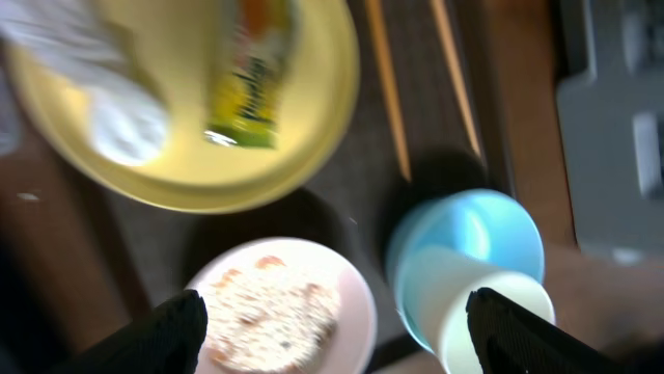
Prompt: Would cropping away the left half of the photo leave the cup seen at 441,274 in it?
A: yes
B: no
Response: A: yes

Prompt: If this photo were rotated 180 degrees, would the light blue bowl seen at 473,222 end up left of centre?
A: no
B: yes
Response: B: yes

